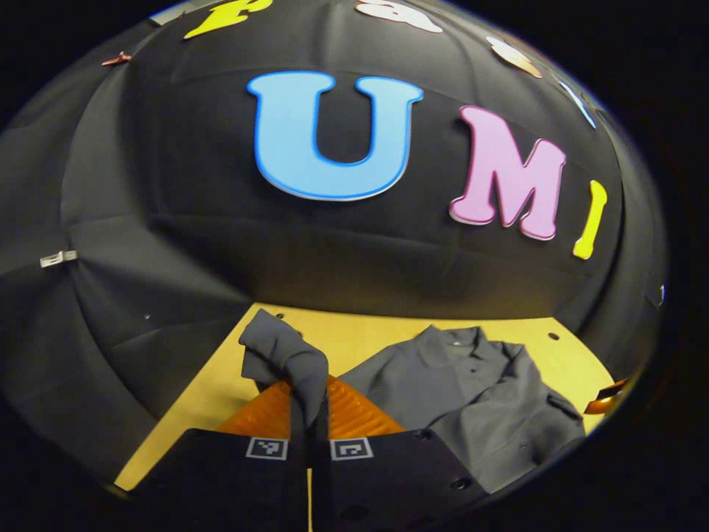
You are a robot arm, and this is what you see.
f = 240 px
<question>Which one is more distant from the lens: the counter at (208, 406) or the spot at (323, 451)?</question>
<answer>the counter at (208, 406)</answer>
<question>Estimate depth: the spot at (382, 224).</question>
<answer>about 18.4 inches</answer>
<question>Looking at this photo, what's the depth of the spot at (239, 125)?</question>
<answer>about 13.0 inches</answer>
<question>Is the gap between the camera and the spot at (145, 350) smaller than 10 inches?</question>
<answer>no</answer>
